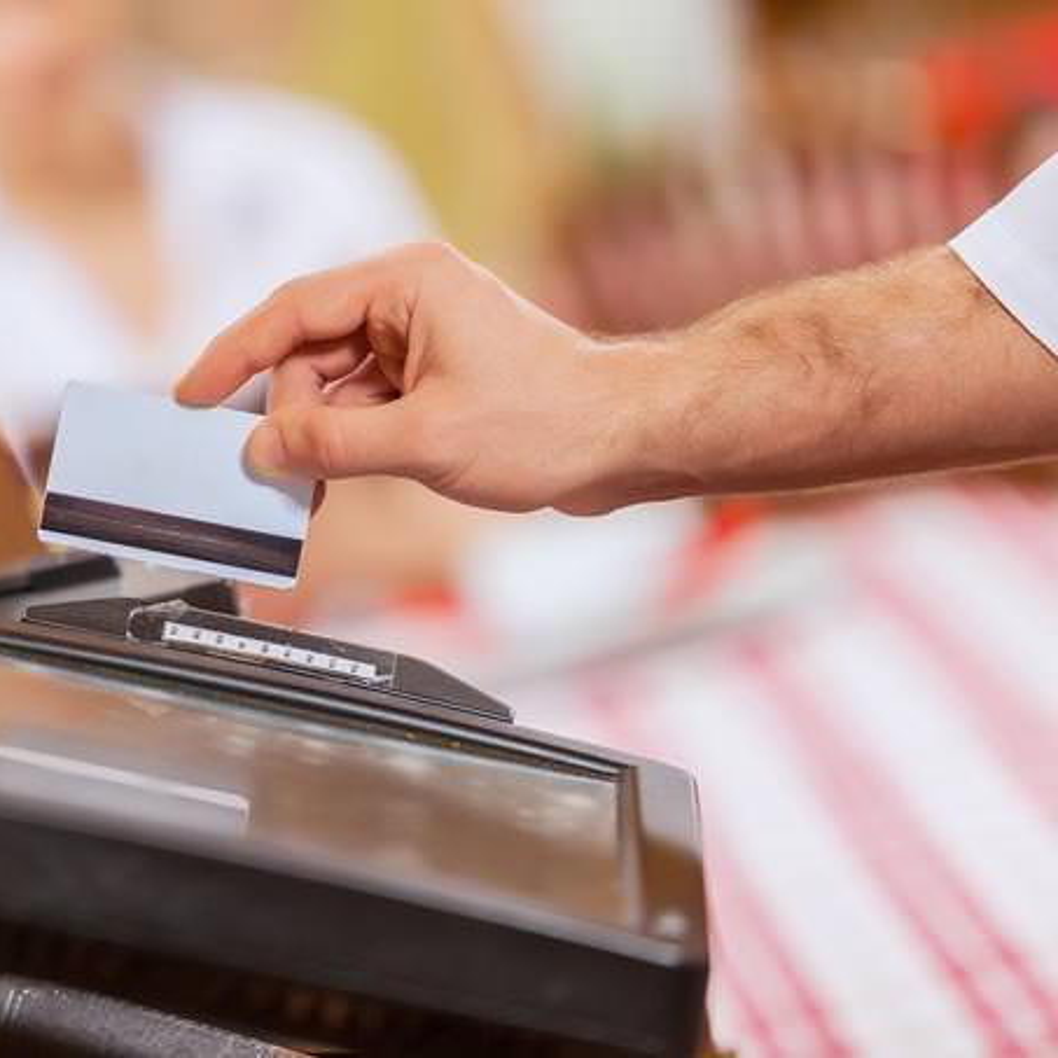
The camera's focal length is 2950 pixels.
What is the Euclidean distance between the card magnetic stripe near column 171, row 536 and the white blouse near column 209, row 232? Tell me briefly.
It comes to 1.44 m.
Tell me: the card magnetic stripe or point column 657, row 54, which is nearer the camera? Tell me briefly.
That would be the card magnetic stripe.
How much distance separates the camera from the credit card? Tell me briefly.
It's roughly 0.95 m from the lens.
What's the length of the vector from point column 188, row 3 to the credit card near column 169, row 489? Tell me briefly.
Best guess: 1.49 m.
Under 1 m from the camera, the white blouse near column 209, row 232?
no
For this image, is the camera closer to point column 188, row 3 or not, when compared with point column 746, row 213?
yes
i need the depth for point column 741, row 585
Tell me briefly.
The camera is 2.42 m from point column 741, row 585.
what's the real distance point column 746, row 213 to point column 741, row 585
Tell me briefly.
About 0.53 m, straight-line.
